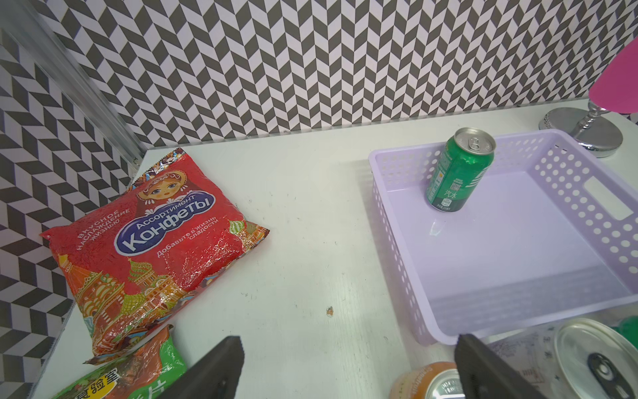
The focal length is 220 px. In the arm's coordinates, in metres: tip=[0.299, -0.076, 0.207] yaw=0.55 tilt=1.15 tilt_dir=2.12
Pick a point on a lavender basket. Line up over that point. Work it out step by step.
Lavender basket: pixel (521, 261)
Where the gripper would land: (339, 381)
Error right in the picture ≈ 0.270 m
Error up in the picture ≈ 0.137 m
Picture right, in the arm's axes = (cos(yaw), sin(yaw)) = (cos(0.55), sin(0.55)) = (0.853, 0.523)
Picture up, in the arm's axes = (-sin(yaw), cos(yaw)) = (-0.523, 0.853)
Move = error right × picture right + error up × picture up = 0.270 × (0.853, 0.523) + 0.137 × (-0.523, 0.853) = (0.159, 0.258) m
Goal = tip + move = (0.299, -0.076) + (0.159, 0.258) = (0.458, 0.182) m
Length of the move = √(0.159² + 0.258²) = 0.303 m
Lined up already (within 0.02 m)? 0.303 ≥ 0.02, so no
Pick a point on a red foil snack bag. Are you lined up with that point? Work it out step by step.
Red foil snack bag: pixel (140, 255)
Where the gripper would land: (339, 381)
Error right in the picture ≈ -0.263 m
Error up in the picture ≈ 0.125 m
Picture right, in the arm's axes = (cos(yaw), sin(yaw)) = (cos(0.55), sin(0.55)) = (0.853, 0.523)
Picture up, in the arm's axes = (-sin(yaw), cos(yaw)) = (-0.523, 0.853)
Move = error right × picture right + error up × picture up = -0.263 × (0.853, 0.523) + 0.125 × (-0.523, 0.853) = (-0.290, -0.031) m
Goal = tip + move = (0.299, -0.076) + (-0.290, -0.031) = (0.009, -0.107) m
Length of the move = √((-0.290)² + (-0.031)²) = 0.292 m
Lined up (within 0.02 m)? 0.292 ≥ 0.02, so no
